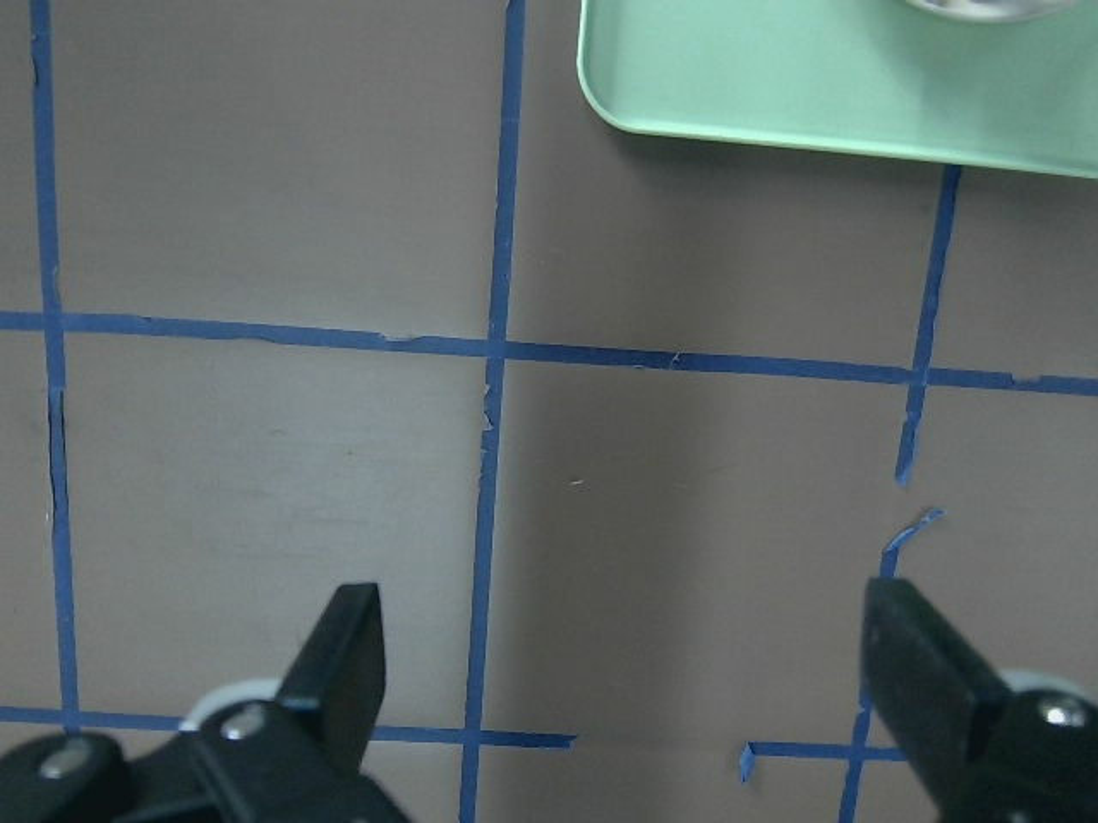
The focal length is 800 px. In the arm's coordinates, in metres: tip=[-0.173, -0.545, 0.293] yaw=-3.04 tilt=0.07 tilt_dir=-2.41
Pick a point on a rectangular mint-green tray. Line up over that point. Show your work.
Rectangular mint-green tray: at (886, 78)
Spot straight below the gripper: (566, 393)
Error right in the picture ≈ 0.169 m
Error up in the picture ≈ 0.164 m
Picture right, in the arm's axes = (cos(yaw), sin(yaw)) = (cos(-3.04), sin(-3.04)) = (-0.995, -0.101)
Picture up, in the arm's axes = (-sin(yaw), cos(yaw)) = (0.101, -0.995)
Move = error right · picture right + error up · picture up = 0.169 · (-0.995, -0.101) + 0.164 · (0.101, -0.995) = (-0.152, -0.180) m
Goal = tip + move = (-0.173, -0.545) + (-0.152, -0.180) = (-0.325, -0.725) m
Distance to move = √((-0.152)² + (-0.180)²) = 0.236 m
Lined up before moving (within 0.02 m)? 0.236 ≥ 0.02, so no
